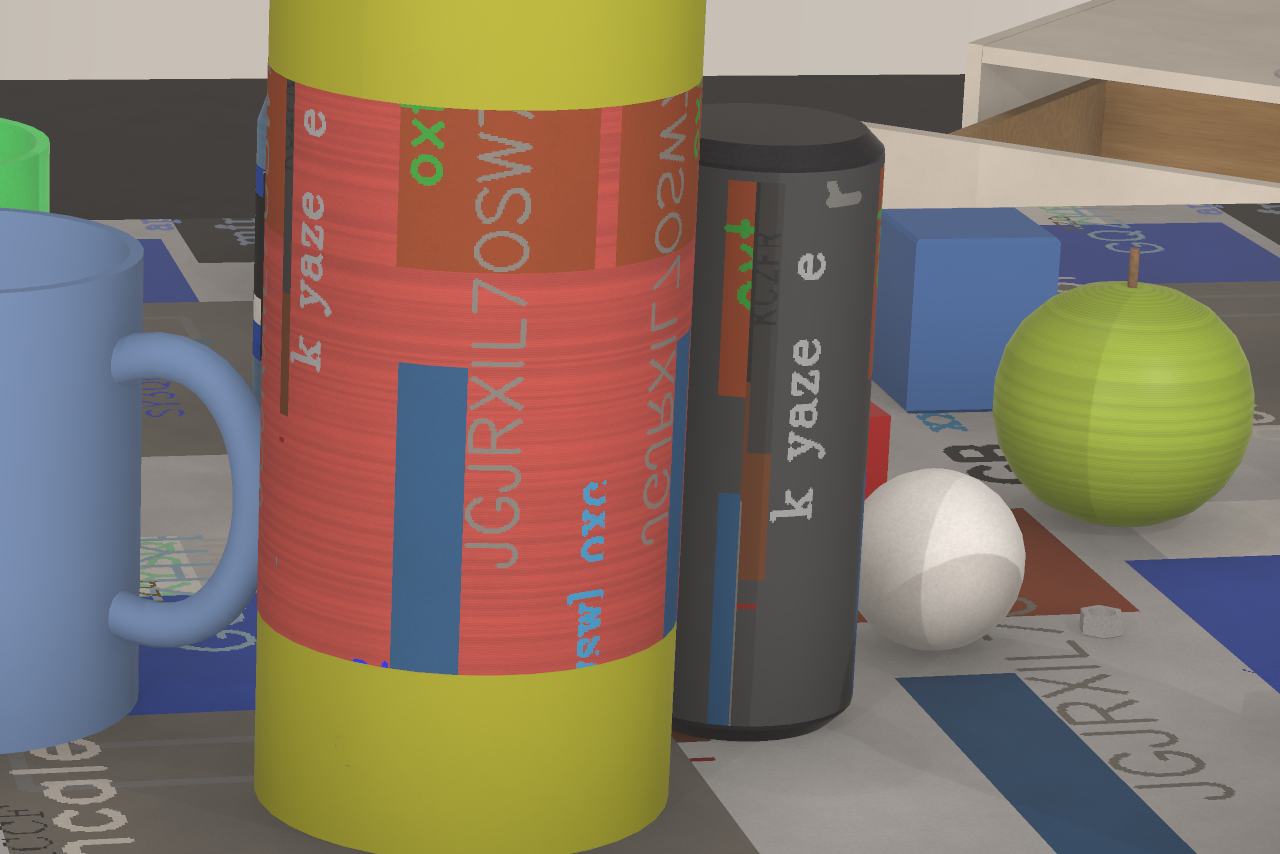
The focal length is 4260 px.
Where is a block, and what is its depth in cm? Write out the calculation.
Location: (955, 301)
Endpoints: (960, 411), (972, 208)
Size in the image = sqrt((972 - 960)^2 + (411 - 208)^2) = 203 px
True size: about 6.0 cm
Distance from the camera = focal length * true size / size in the image = 4260 * 6.0 / 203 = 125.9 cm
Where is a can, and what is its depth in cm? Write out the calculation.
Location: (776, 420)
Endpoints: (763, 740), (794, 106)
Size in the image = sqrt((794 - 763)^2 + (740 - 106)^2) = 635 px
True size: about 13.9 cm
Distance from the camera = focal length * true size / size in the image = 4260 * 13.9 / 635 = 93.3 cm
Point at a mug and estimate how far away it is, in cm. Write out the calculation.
Location: (94, 479)
Endpoints: (130, 235), (130, 711)
Size in the image = 711 - 235 = 476 px
True size: about 10.5 cm
Distance from the camera = focal length * true size / size in the image = 4260 * 10.5 / 476 = 94.0 cm
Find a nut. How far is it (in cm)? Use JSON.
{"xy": [1101, 622], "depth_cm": 101.7}
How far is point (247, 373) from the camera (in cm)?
121.7
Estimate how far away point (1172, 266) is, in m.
1.40
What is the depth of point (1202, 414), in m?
1.08
